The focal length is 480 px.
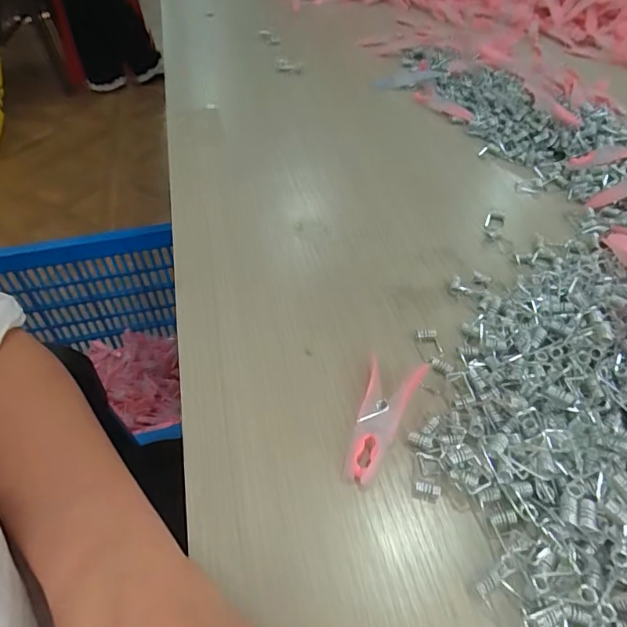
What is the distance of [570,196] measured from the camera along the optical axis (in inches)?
16.46

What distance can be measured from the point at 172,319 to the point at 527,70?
0.855m

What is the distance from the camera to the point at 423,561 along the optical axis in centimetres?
22.8

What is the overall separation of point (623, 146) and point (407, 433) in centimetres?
36.1

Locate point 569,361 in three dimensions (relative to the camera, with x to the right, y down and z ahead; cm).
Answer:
(15.2, 2.9, 28.4)

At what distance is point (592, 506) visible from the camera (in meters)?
0.227

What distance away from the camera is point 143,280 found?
1.000 m

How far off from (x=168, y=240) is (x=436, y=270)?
675 millimetres

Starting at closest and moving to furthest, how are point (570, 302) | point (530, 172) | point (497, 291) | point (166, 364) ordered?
point (570, 302) < point (497, 291) < point (530, 172) < point (166, 364)

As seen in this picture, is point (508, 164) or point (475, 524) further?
point (508, 164)

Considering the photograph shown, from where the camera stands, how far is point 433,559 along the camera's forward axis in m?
0.229

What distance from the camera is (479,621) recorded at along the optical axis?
212mm

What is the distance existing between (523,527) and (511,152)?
35.7 centimetres

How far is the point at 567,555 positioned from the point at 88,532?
0.216 metres

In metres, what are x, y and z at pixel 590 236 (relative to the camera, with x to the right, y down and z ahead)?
(0.224, -0.062, 0.387)

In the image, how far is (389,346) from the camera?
30.6 cm

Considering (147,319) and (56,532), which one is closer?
(56,532)

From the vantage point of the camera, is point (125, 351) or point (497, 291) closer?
point (497, 291)

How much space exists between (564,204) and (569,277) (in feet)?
0.381

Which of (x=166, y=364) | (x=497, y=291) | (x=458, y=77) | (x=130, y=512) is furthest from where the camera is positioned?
(x=166, y=364)

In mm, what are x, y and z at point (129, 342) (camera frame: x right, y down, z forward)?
(-423, 68, 1100)

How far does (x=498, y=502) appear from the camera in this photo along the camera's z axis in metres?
0.242

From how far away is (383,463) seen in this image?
254 mm
